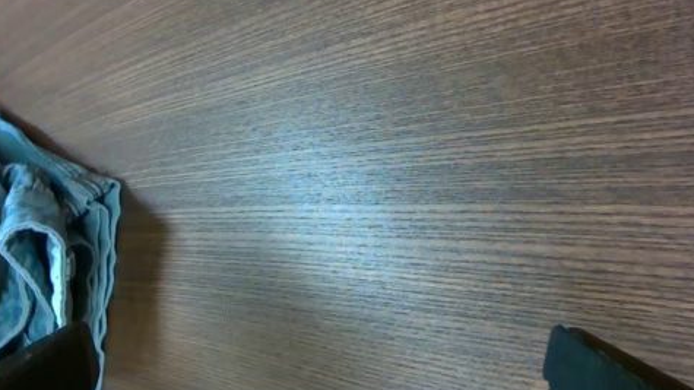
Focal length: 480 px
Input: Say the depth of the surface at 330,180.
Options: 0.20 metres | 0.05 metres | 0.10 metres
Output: 0.20 metres
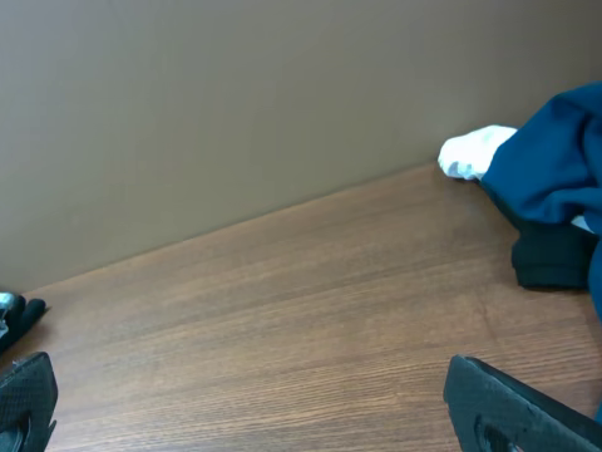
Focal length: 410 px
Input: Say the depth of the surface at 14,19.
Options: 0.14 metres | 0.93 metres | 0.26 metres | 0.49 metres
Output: 0.49 metres
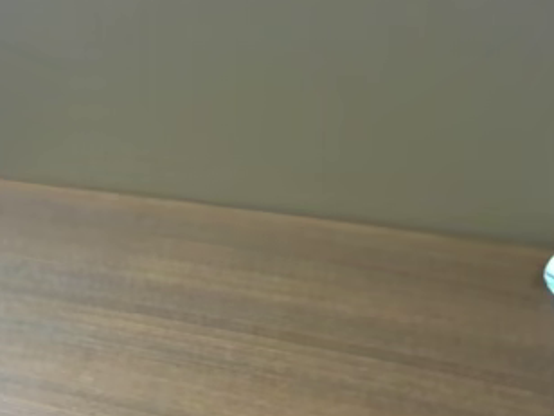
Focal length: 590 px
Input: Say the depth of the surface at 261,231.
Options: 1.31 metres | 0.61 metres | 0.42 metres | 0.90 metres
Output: 0.61 metres
